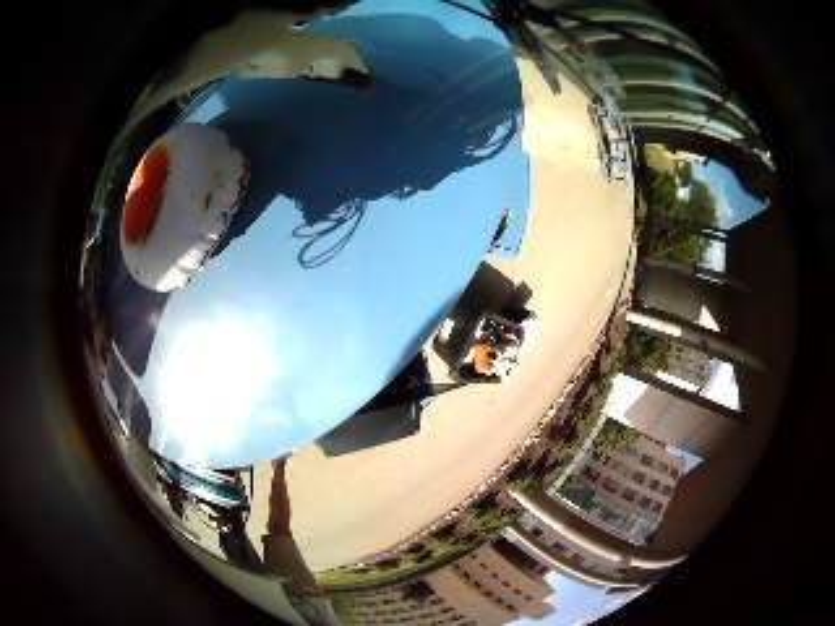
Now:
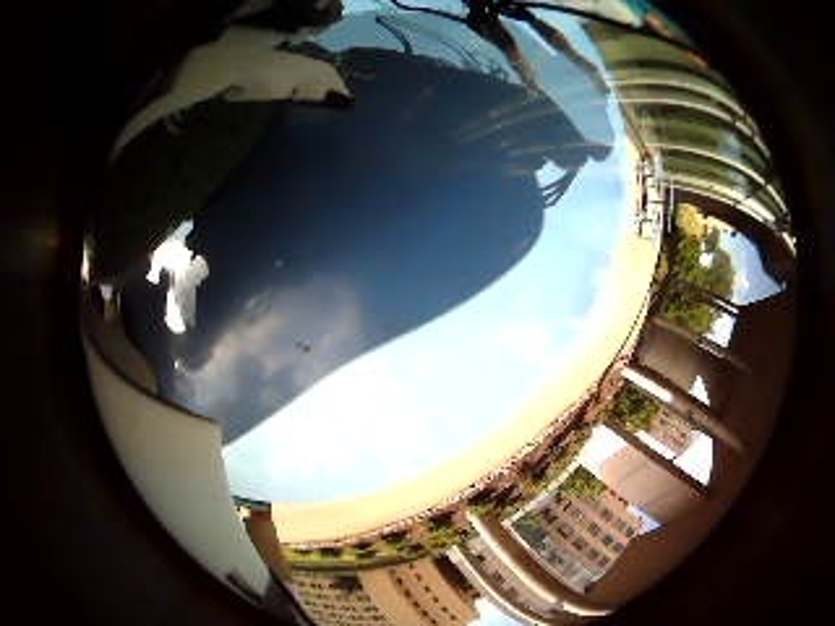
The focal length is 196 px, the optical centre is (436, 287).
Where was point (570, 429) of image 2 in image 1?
[588, 383]
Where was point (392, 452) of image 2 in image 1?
[263, 355]
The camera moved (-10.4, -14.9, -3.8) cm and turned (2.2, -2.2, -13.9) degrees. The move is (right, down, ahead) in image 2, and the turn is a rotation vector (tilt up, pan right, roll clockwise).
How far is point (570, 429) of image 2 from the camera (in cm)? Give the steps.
Same point in image 1: (588, 383)
Lens distortion: too large to triangulate
Estimated depth ≈ 374.8 cm
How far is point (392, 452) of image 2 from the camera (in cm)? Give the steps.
Same point in image 1: (263, 355)
Lens distortion: too large to triangulate
Estimated depth ≈ 16.6 cm
